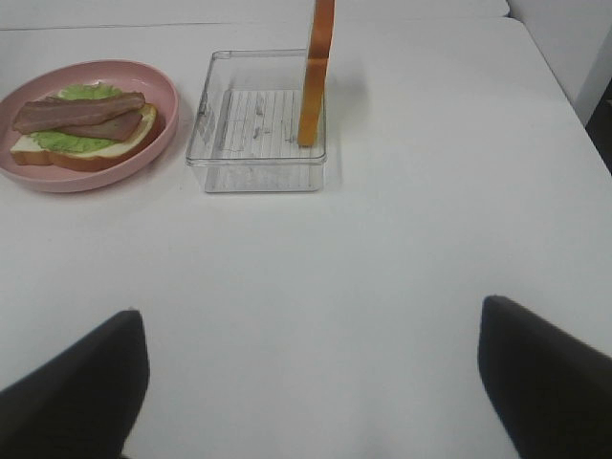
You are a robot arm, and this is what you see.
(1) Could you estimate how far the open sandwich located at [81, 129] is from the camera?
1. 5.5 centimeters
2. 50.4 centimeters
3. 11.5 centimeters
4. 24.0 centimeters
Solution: 2.
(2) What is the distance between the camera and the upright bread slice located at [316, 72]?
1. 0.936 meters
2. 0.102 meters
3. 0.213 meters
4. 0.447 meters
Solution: 4.
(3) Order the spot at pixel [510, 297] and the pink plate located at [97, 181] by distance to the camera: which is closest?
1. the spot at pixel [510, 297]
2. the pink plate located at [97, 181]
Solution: 1.
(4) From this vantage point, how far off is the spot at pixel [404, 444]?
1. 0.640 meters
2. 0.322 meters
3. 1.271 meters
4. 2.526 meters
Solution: 2.
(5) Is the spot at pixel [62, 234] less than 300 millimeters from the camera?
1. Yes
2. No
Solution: 2.
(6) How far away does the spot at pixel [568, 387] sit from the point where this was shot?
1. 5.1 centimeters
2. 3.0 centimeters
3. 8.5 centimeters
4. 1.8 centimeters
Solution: 3.
